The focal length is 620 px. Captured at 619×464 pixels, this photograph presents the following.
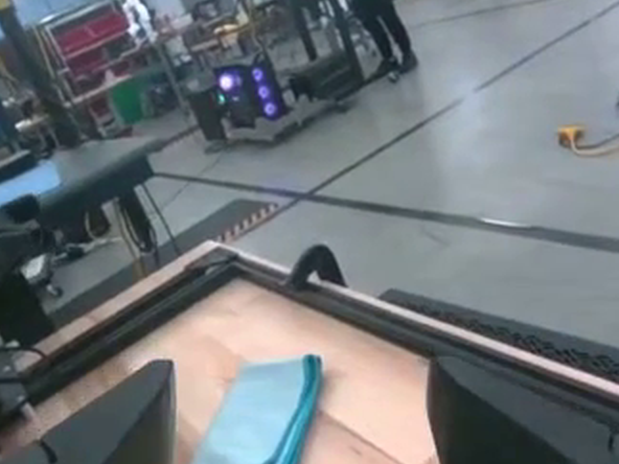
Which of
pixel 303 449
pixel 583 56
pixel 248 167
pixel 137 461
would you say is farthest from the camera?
pixel 248 167

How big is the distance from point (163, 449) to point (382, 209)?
10.167 feet

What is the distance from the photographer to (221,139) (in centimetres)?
547.1

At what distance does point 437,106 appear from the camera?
4288mm

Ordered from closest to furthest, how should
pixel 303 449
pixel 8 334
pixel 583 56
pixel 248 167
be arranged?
pixel 303 449, pixel 8 334, pixel 583 56, pixel 248 167

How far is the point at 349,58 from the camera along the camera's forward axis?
5105mm

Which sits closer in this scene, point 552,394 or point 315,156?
point 552,394

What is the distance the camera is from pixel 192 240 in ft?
11.988

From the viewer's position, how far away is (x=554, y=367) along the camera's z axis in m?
0.468

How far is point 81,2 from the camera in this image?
5199mm

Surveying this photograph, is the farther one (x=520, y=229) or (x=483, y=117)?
(x=483, y=117)

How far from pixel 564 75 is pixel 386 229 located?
1781 mm

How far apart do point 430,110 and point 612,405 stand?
4.001 m

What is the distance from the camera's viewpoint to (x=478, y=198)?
2.907 meters

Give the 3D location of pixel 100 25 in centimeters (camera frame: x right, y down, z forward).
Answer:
(-180.6, -177.3, 530.6)

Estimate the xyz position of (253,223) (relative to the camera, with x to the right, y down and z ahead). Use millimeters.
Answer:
(-328, -46, 3588)

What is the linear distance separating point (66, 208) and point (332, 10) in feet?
14.157

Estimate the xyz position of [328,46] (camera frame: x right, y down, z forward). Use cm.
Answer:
(13.8, -149.5, 521.1)

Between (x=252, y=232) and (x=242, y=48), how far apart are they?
230.6cm

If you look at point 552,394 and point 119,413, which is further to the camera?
point 552,394

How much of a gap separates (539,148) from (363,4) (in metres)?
2.401

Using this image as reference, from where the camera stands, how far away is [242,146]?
5282mm

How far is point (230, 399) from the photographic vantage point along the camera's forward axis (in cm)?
55.9
